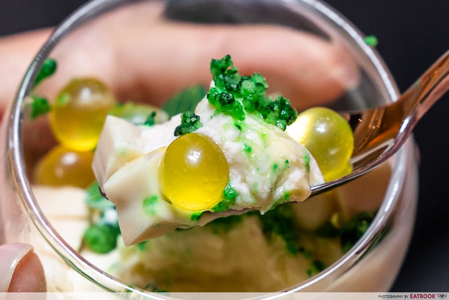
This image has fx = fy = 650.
the glossy yellow pearl at pixel (194, 172) real width = 1.1 centimetres
Euclidean distance the green crumb at pixel (246, 96) to the glossy yellow pearl at pixel (194, 172) = 1.6 centimetres
length (the green crumb at pixel (246, 96)) = 1.4 centimetres
